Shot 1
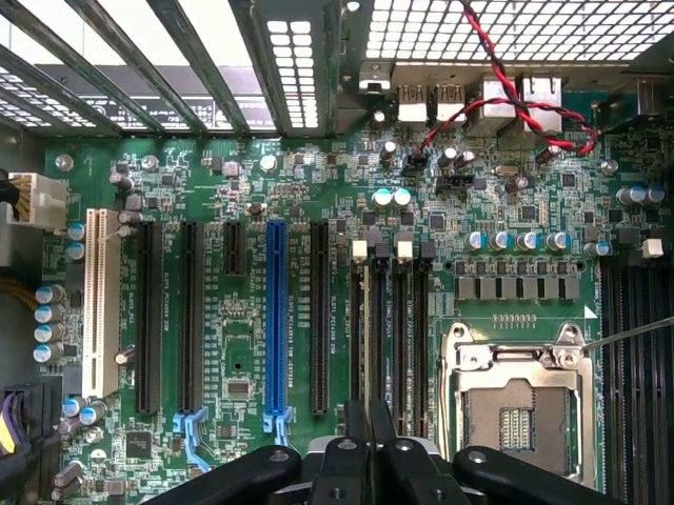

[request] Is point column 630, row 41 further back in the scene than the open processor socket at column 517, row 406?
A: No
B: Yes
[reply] A: No
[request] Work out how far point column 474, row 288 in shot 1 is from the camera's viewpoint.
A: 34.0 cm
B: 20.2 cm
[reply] B: 20.2 cm
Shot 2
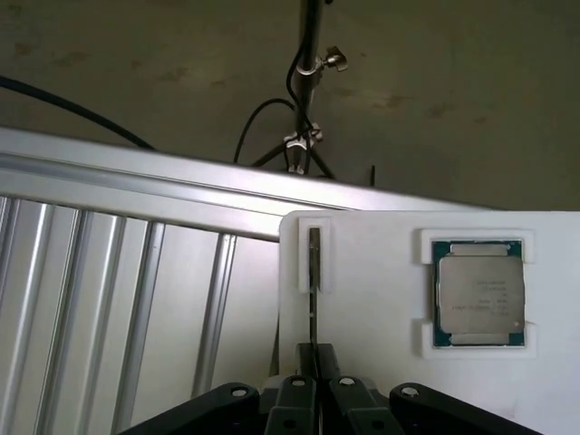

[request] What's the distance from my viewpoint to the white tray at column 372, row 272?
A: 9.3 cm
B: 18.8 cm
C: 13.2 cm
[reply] B: 18.8 cm
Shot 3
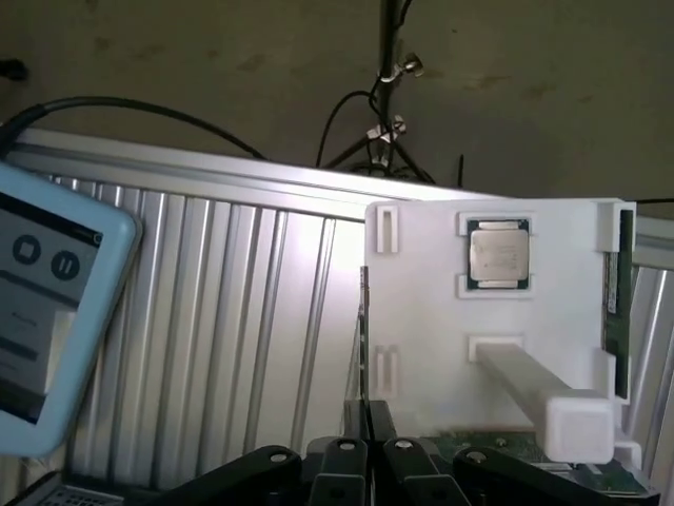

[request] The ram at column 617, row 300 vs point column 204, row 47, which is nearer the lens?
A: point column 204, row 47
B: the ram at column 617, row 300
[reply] B: the ram at column 617, row 300
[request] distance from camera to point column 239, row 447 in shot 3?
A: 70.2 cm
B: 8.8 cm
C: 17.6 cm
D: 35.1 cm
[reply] D: 35.1 cm
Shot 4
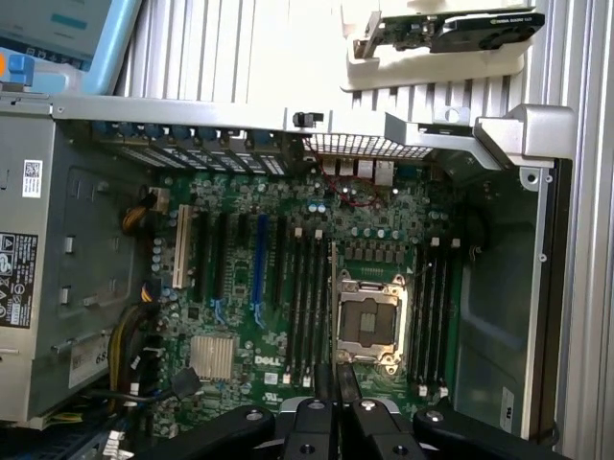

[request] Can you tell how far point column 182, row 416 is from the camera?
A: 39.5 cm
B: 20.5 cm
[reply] A: 39.5 cm
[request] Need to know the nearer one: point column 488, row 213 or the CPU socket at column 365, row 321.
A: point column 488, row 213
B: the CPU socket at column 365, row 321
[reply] A: point column 488, row 213
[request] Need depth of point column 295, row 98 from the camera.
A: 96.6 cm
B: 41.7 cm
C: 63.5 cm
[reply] B: 41.7 cm
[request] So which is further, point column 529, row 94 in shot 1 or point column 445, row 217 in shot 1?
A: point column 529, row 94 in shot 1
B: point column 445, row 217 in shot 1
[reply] B: point column 445, row 217 in shot 1
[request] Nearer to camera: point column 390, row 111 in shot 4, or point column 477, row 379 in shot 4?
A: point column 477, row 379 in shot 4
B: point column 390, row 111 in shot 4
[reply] A: point column 477, row 379 in shot 4
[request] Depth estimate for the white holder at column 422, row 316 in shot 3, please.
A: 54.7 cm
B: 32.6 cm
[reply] B: 32.6 cm
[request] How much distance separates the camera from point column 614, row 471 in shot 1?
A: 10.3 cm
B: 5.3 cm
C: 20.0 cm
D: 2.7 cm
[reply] C: 20.0 cm
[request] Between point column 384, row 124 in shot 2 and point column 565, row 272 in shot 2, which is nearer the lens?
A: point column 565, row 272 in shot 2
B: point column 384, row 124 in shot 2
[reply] A: point column 565, row 272 in shot 2
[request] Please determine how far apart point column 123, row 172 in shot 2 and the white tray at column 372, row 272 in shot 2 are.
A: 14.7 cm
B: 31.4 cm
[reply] A: 14.7 cm
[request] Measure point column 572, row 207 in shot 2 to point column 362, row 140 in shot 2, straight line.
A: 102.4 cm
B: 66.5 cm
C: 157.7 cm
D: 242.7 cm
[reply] B: 66.5 cm
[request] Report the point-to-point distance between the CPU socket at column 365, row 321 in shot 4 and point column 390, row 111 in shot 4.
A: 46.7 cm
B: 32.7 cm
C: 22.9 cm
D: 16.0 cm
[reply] C: 22.9 cm
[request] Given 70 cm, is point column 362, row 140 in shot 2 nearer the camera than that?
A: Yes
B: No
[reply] B: No
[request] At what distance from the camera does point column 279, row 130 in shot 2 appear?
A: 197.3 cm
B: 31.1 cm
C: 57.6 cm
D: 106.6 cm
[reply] D: 106.6 cm
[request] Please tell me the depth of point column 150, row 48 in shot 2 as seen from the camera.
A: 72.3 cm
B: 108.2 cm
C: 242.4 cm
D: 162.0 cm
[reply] B: 108.2 cm
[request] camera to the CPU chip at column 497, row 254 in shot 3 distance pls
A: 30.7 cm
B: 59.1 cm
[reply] A: 30.7 cm
